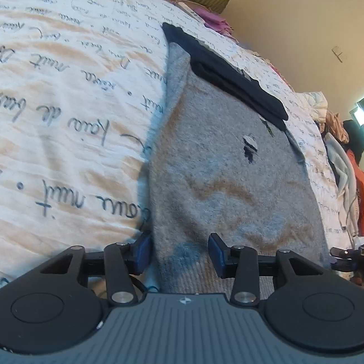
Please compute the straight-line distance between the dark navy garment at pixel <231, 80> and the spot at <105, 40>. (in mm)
About 260 millimeters, straight-line.
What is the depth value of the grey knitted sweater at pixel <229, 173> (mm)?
Its depth is about 233 millimeters.
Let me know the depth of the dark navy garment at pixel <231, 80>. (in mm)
Approximately 379 millimeters.
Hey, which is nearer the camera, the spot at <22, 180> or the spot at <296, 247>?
The spot at <22, 180> is nearer.
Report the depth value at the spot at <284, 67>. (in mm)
1673 millimeters.
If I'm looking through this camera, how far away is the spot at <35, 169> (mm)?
About 113 millimeters.
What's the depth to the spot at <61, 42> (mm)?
Roughly 169 millimeters.
